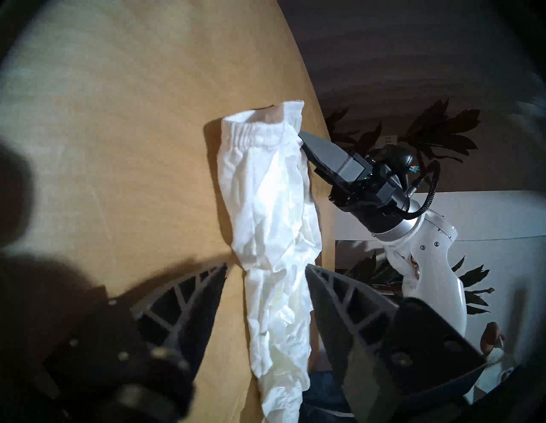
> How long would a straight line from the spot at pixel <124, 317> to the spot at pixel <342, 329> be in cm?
7.6 centimetres
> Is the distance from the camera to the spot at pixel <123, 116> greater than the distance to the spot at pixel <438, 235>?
No
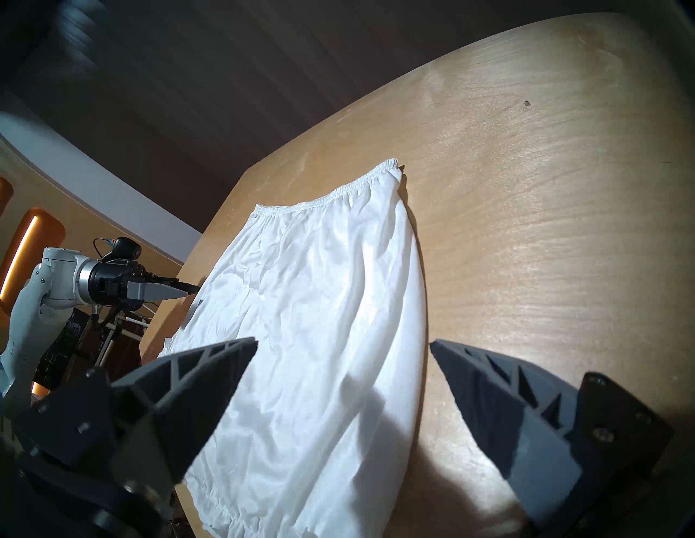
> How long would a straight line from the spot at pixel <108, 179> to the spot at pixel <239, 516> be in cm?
168.9 centimetres
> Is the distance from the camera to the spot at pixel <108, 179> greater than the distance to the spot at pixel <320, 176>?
Yes
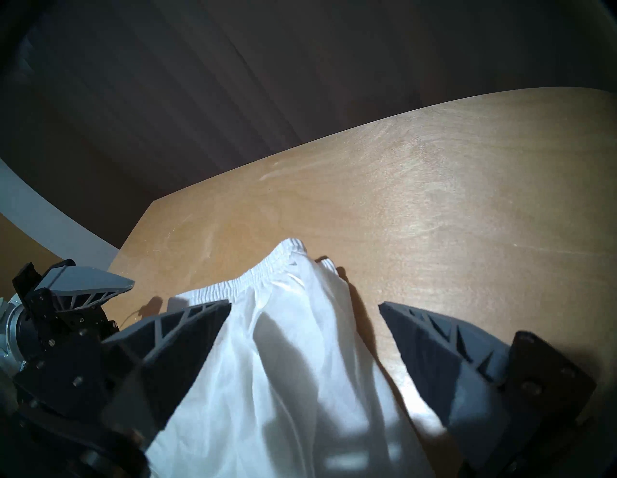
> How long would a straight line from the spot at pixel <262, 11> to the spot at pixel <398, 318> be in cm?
86.2 centimetres
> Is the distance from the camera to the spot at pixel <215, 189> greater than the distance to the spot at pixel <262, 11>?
No
